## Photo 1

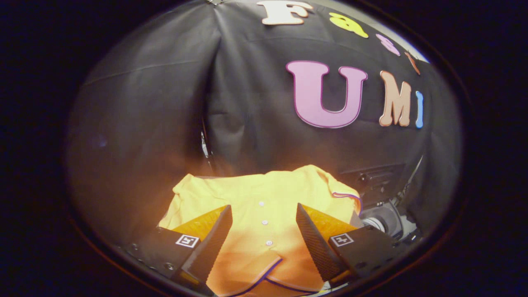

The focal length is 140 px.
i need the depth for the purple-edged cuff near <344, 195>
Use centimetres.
About 21 cm from the camera.
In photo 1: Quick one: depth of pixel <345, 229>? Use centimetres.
That's 8 cm.
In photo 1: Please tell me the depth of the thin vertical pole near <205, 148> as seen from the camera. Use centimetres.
That's 48 cm.
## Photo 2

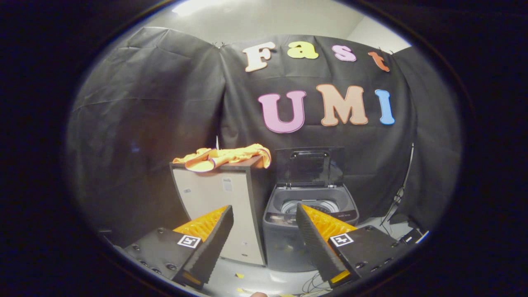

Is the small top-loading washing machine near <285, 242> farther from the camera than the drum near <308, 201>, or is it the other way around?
My answer is the drum.
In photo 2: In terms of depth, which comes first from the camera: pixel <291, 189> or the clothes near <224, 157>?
The closer one is the clothes near <224, 157>.
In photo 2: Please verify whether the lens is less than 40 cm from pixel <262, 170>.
no
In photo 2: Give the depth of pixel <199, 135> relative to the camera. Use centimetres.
Roughly 74 cm from the viewpoint.
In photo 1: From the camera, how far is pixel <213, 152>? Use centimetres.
Its depth is about 53 cm.
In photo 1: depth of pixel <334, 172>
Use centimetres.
It's 60 cm away.
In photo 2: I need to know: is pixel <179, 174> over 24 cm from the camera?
yes
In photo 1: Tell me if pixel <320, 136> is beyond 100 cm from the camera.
no
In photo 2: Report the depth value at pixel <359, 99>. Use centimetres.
About 64 cm.
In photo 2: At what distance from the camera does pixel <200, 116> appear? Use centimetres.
Roughly 74 cm from the viewpoint.
